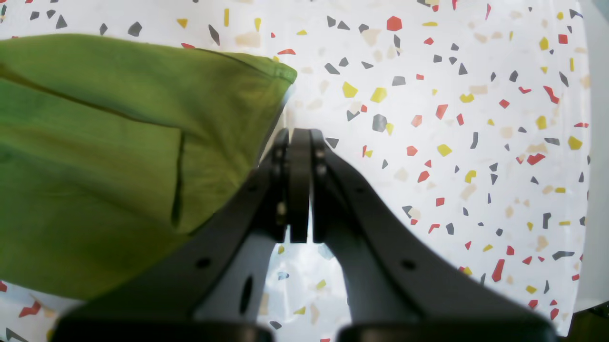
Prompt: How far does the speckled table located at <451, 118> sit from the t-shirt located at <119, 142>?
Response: 25.2cm

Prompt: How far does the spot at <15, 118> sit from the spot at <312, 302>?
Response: 23.5cm

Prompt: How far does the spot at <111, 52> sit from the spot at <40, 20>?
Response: 5.9cm

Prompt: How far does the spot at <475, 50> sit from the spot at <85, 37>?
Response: 29.9cm

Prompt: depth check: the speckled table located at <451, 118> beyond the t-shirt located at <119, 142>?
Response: Yes

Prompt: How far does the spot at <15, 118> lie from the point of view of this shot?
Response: 15.8cm

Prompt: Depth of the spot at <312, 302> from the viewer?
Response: 20.6cm

